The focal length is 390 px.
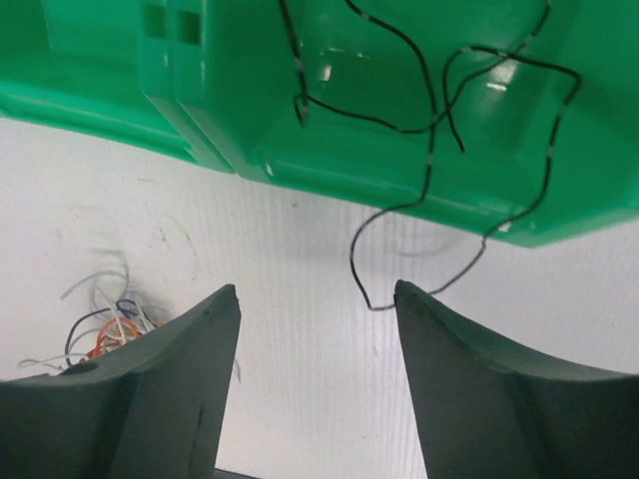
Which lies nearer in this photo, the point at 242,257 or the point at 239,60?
the point at 239,60

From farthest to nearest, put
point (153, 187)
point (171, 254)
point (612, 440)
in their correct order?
point (171, 254) → point (153, 187) → point (612, 440)

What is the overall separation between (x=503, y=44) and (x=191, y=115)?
11.5 cm

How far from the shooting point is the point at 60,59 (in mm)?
171

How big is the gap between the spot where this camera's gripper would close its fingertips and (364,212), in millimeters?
57

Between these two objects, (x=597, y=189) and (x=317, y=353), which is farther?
(x=317, y=353)

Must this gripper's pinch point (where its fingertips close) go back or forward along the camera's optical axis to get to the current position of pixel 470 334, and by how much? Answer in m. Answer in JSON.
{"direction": "back", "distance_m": 0.057}

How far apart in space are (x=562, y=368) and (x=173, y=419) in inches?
3.04

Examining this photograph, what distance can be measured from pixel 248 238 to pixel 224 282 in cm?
3.8

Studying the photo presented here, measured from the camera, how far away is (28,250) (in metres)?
0.26

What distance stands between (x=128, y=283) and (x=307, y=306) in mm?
121

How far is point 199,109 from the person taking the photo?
101 millimetres

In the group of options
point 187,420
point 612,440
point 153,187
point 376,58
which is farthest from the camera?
point 153,187

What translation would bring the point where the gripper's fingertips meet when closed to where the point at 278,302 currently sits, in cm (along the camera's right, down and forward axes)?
(-2.4, 1.7, 8.2)

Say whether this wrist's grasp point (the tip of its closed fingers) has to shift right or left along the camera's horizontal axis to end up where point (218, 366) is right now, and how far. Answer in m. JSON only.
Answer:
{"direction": "left", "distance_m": 0.030}

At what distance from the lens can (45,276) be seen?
10.62 inches

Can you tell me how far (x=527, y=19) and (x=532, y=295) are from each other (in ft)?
0.40

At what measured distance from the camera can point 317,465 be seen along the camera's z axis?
304 millimetres

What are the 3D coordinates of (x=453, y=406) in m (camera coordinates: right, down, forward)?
(0.030, 0.037, 0.088)

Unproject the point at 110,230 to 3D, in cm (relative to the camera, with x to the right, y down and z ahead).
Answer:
(-12.7, -0.9, 23.4)

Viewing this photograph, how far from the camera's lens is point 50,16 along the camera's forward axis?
172mm

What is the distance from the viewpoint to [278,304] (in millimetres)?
232

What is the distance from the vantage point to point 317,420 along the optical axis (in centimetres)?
27.7

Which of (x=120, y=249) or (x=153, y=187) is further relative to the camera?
(x=120, y=249)

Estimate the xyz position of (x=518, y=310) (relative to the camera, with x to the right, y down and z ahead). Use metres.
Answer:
(0.101, 0.034, 0.197)

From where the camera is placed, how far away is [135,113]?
142 mm

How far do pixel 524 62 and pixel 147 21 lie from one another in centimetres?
12.7
